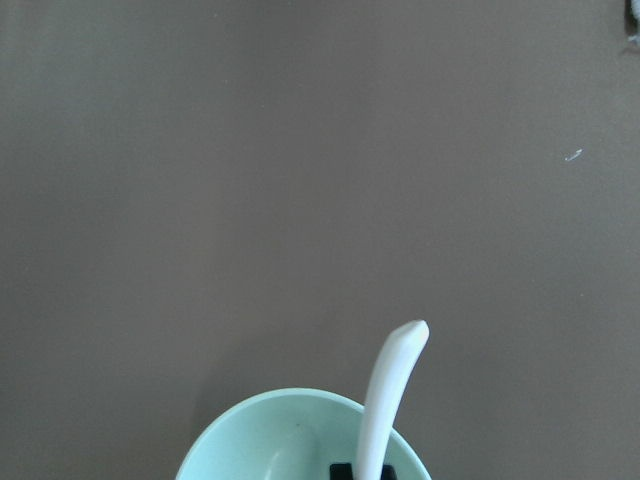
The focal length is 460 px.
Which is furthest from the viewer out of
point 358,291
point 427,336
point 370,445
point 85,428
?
point 85,428

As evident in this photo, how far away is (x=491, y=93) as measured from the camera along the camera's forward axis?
0.956ft

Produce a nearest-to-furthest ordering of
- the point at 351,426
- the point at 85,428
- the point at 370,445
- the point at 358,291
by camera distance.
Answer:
the point at 370,445, the point at 351,426, the point at 358,291, the point at 85,428

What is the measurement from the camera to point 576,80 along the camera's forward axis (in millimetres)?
280

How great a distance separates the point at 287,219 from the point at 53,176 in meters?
0.200

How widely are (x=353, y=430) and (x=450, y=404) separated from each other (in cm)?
5.9

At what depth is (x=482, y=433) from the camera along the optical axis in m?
0.253

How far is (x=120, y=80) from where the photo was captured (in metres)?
0.367

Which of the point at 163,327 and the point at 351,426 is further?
the point at 163,327

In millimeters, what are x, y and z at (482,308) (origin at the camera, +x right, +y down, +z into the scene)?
(93, 40, 266)

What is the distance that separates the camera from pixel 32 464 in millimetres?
315

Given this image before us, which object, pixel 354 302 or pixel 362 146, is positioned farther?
pixel 362 146

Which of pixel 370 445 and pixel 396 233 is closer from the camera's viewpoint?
pixel 370 445

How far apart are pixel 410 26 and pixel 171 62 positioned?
0.183m

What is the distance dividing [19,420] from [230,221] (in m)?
0.206

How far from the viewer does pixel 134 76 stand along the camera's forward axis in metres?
0.365

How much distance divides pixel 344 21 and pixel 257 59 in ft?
0.224

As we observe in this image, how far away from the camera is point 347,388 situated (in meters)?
0.275

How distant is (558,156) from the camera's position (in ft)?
0.897

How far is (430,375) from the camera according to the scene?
0.266m

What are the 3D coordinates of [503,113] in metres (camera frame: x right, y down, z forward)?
(0.113, -0.078, 0.287)

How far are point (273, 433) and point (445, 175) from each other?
0.601ft

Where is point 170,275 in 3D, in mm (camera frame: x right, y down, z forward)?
(-104, 26, 320)
